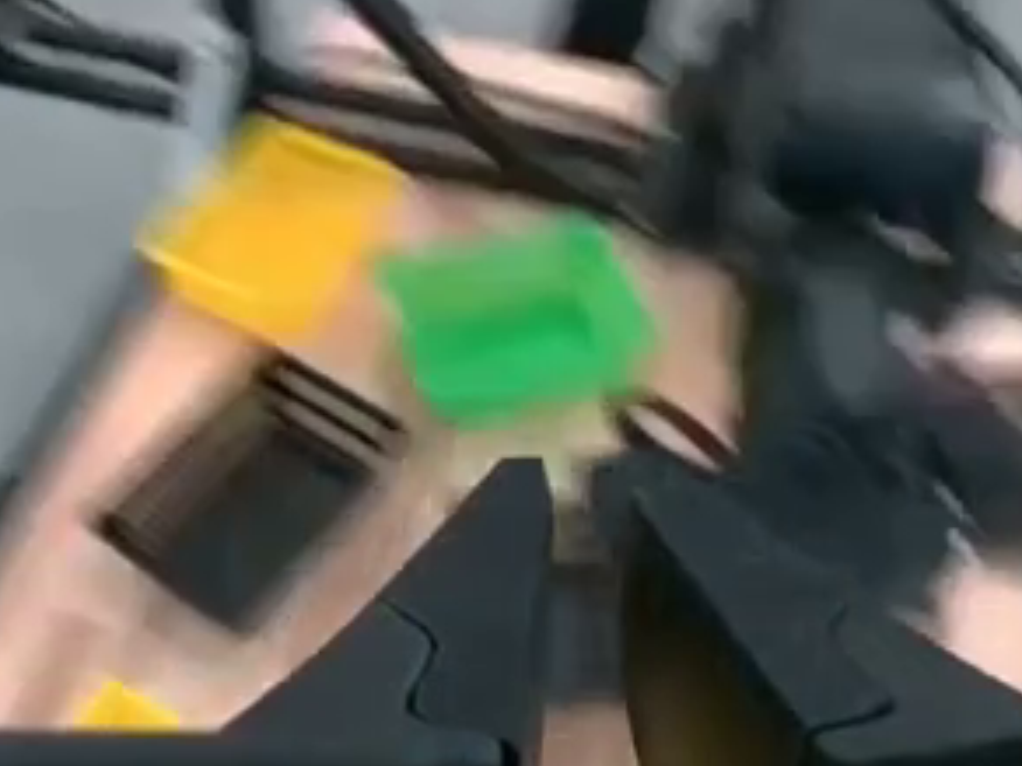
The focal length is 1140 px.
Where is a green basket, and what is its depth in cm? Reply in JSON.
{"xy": [523, 323], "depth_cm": 75.1}
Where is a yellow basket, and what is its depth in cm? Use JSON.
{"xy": [260, 250], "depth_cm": 78.4}
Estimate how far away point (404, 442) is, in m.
0.686
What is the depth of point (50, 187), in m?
2.176
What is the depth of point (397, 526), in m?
0.679
